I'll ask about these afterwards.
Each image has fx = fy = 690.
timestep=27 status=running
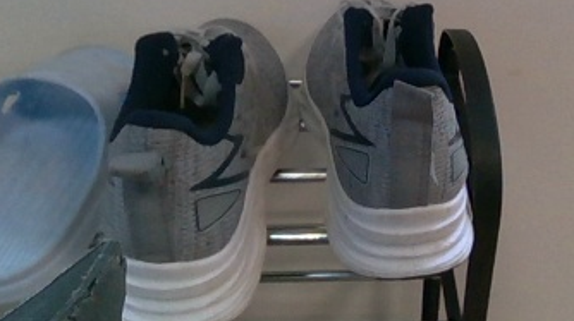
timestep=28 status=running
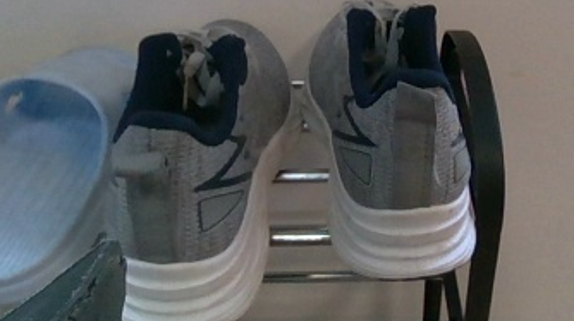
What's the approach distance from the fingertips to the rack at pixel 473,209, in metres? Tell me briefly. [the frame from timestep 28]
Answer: About 0.209 meters.
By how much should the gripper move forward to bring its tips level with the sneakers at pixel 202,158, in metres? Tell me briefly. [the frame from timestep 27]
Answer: That'd be 0.202 meters.
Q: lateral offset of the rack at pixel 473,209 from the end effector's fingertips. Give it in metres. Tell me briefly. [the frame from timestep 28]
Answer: My estimate is 0.053 meters right.
